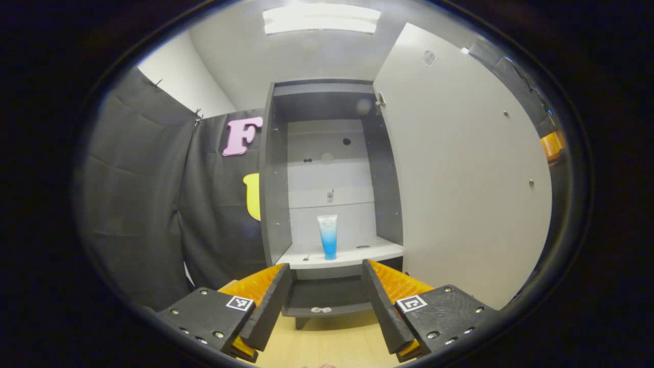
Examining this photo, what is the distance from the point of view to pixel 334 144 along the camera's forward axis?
2.589 feet

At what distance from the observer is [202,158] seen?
0.941 m

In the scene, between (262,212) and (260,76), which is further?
(260,76)

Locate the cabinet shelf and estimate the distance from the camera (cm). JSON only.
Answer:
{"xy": [352, 254], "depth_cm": 44.9}

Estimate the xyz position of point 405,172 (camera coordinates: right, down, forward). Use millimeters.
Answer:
(215, -42, 401)

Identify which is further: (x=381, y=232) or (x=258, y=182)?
(x=258, y=182)

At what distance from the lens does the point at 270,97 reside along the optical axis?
467 mm

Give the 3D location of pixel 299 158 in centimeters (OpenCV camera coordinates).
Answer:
(-12.4, -15.0, 76.4)

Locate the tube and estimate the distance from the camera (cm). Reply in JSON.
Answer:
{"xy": [327, 236], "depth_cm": 42.8}

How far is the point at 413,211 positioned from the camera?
1.215 feet

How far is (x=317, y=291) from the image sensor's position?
0.524m

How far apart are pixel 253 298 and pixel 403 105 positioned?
0.494 m

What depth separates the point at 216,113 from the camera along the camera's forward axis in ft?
5.921

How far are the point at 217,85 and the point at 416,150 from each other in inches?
110.84

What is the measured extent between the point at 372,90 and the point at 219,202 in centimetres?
109.4

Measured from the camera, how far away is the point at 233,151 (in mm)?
1009

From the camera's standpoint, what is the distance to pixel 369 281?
108 mm

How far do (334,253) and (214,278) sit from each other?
3.289 feet

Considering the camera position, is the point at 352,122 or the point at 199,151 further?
the point at 199,151
